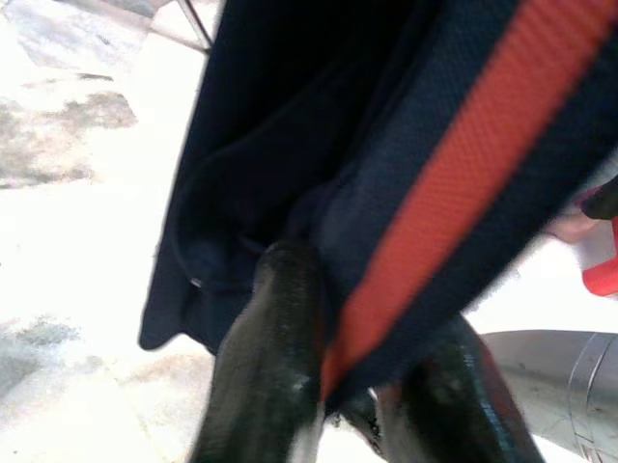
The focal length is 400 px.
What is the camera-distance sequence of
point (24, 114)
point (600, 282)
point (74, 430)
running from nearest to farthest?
point (74, 430)
point (24, 114)
point (600, 282)

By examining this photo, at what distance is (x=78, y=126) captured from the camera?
0.821 metres

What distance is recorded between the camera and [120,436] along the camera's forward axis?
24.33 inches

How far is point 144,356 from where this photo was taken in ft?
2.209

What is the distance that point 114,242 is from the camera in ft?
2.479

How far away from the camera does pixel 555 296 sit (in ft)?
3.376

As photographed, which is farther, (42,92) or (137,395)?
(42,92)

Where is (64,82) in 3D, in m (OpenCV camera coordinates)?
(-0.541, -0.332, 0.852)

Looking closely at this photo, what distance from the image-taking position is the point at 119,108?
34.12 inches

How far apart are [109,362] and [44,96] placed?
581 mm

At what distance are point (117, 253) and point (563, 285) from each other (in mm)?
1103

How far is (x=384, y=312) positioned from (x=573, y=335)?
33.4cm

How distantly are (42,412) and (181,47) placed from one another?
2.781 ft

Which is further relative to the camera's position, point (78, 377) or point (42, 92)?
point (42, 92)

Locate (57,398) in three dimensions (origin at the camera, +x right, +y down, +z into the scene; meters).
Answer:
(-0.394, 0.256, 0.607)

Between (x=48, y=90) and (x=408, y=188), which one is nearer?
(x=408, y=188)

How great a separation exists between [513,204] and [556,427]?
0.305m

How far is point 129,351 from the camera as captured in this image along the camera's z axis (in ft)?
2.202

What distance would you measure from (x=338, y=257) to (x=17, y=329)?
29.43 inches

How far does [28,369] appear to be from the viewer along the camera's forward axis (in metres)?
0.611

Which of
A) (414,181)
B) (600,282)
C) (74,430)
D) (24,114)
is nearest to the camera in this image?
(414,181)

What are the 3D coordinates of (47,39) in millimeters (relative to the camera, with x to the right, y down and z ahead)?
(-597, -443, 883)

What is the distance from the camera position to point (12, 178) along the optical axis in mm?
740
